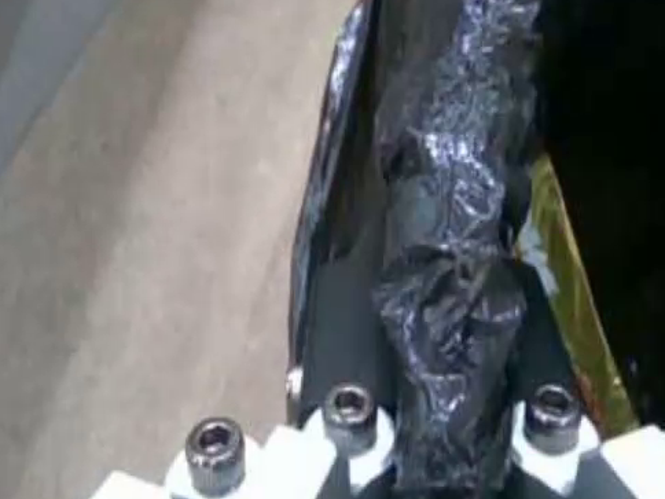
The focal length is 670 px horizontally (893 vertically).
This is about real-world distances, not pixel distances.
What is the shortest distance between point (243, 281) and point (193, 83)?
0.561ft

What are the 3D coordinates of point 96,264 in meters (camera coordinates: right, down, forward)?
(-0.195, 0.009, 0.568)

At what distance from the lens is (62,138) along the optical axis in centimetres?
62.2

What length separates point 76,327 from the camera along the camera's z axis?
0.547 metres

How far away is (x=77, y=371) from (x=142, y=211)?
115 millimetres

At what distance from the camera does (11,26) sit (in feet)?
1.881

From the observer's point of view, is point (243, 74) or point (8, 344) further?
point (243, 74)

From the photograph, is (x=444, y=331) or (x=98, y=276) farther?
(x=98, y=276)

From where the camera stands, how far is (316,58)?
0.633m

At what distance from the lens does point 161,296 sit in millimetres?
550

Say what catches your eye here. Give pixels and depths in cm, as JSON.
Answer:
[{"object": "black liner", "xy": [460, 191], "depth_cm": 10.7}]

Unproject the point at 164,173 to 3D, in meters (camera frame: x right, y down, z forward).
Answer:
(-0.147, -0.050, 0.597)

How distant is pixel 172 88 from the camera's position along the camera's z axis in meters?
0.635

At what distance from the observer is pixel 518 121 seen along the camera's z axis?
4.37 inches

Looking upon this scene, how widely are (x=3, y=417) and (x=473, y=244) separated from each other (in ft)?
1.671

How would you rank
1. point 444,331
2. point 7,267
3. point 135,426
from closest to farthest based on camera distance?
1. point 444,331
2. point 135,426
3. point 7,267

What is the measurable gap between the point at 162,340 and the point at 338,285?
0.442 metres

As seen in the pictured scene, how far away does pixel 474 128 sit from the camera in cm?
11.0
